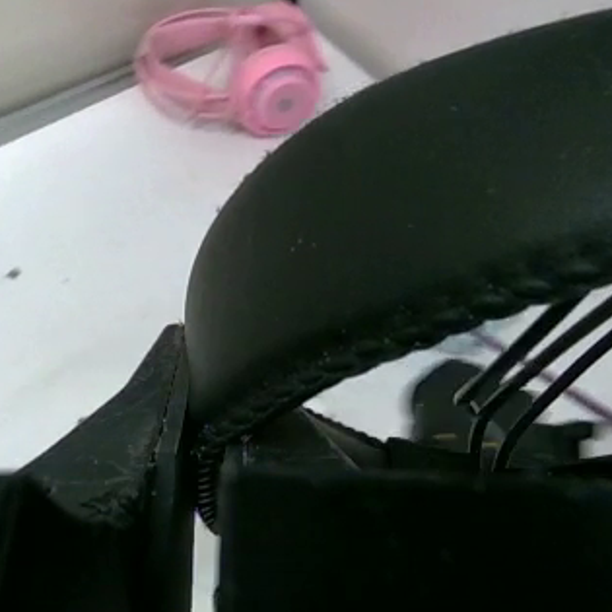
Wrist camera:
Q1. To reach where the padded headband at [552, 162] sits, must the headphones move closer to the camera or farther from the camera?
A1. closer

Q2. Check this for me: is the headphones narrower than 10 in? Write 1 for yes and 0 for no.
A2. 1

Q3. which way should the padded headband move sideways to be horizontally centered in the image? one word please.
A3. left

